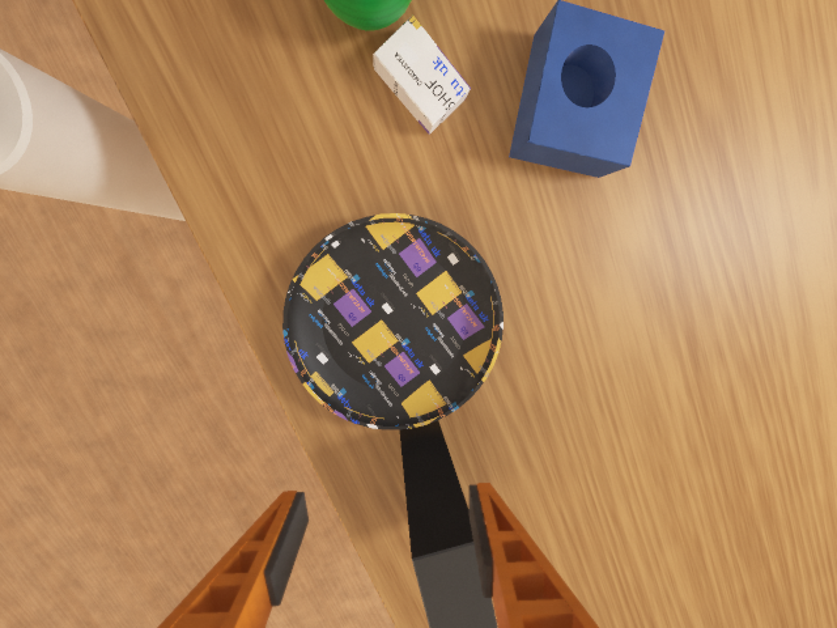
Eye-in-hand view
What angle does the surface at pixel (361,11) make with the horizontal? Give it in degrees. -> 78 degrees
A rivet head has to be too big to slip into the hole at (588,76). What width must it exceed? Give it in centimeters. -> 3.8 centimeters
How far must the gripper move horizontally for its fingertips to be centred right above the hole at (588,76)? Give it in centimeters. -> 22.3 centimeters
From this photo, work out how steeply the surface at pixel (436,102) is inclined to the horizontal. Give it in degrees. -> 0 degrees
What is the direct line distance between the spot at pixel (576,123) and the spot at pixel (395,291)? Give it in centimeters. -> 17.1 centimeters
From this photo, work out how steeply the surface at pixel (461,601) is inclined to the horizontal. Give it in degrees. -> 0 degrees
